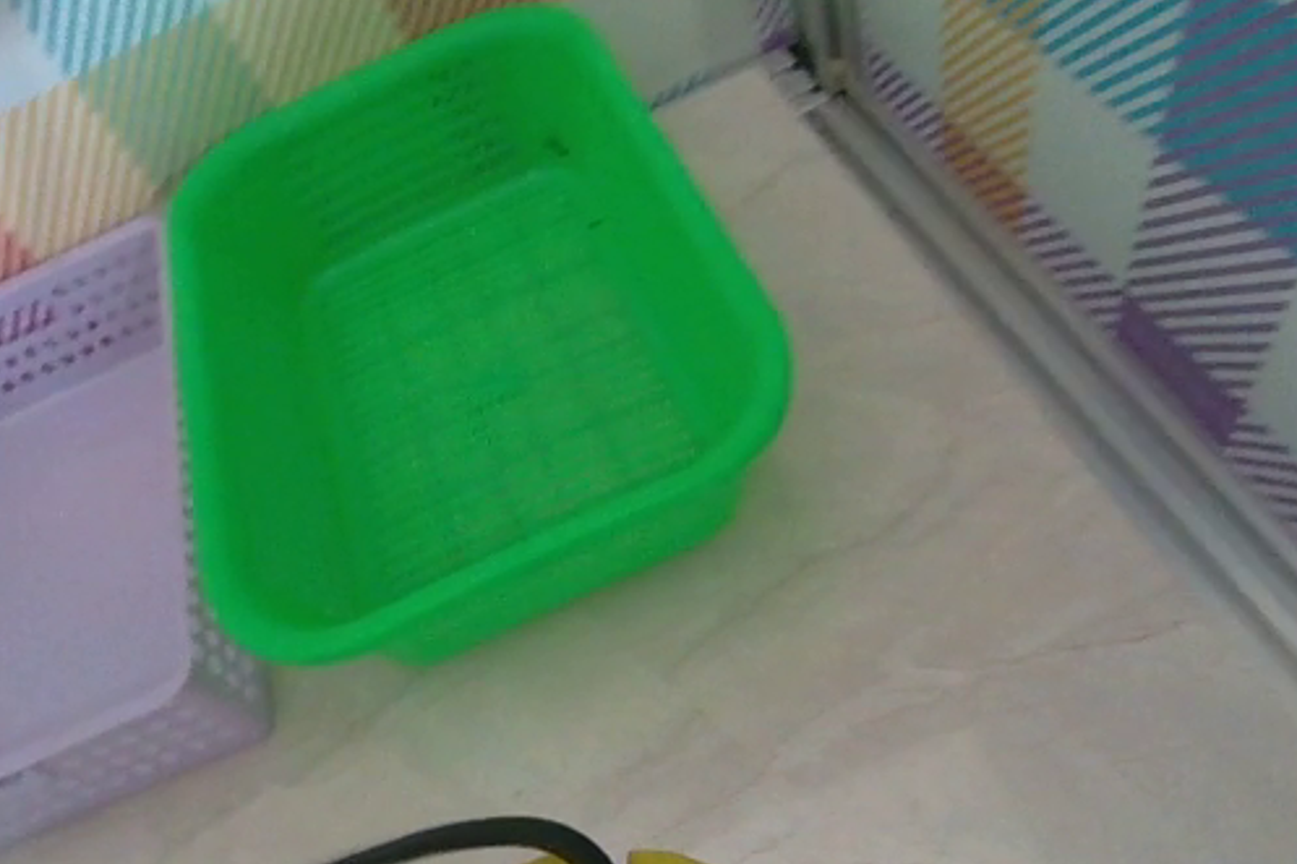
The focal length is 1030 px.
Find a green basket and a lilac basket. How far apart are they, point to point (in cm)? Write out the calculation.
Green basket: pixel (486, 356), depth ~ 58.5 cm
Lilac basket: pixel (3, 656), depth ~ 57.3 cm
Difference in the image plane ~ 32.0 cm
Depth difference = 58.5 - 57.3 = 1.2 cm
Distance = sqrt(difference in the image plane**2 + depth difference**2) = sqrt(32.0**2 + 1.2**2) = 32.0 cm
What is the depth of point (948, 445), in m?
0.478
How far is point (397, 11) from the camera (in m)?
0.592
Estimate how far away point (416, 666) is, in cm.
49.5
